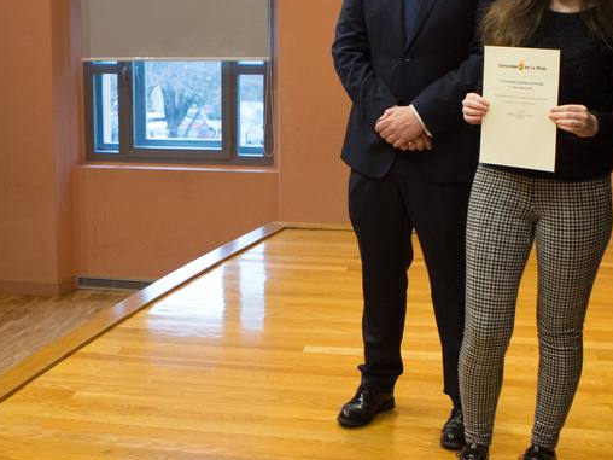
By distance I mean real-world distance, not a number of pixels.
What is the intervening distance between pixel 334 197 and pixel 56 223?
1.66 meters

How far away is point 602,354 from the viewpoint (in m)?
3.87

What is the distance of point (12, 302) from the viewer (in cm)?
701

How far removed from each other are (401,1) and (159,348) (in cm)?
153

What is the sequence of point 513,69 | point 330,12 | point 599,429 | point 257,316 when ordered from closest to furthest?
1. point 513,69
2. point 599,429
3. point 257,316
4. point 330,12

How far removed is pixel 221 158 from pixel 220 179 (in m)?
0.23

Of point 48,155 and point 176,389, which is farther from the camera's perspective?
point 48,155

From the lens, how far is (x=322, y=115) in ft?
21.7

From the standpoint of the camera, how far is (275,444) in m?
3.01

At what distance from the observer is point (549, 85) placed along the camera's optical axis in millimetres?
2347

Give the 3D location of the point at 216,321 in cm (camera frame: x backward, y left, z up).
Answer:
(-416, 31, -32)

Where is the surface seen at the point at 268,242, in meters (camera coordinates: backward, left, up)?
(-5.74, 0.18, -0.06)

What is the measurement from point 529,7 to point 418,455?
3.62 feet

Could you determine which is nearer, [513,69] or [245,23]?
[513,69]

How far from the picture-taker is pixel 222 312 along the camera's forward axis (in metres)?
4.29

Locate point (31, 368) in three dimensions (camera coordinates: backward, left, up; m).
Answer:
(-3.51, 0.81, -0.41)

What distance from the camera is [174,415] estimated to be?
3.21m

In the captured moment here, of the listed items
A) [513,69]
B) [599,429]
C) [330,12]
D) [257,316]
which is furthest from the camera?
[330,12]

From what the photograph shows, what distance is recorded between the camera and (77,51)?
7.13 m

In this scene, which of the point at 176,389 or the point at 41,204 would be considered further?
the point at 41,204

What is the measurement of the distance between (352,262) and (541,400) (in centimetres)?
263

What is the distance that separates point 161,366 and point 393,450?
37.0 inches

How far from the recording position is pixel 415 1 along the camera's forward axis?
9.09 ft
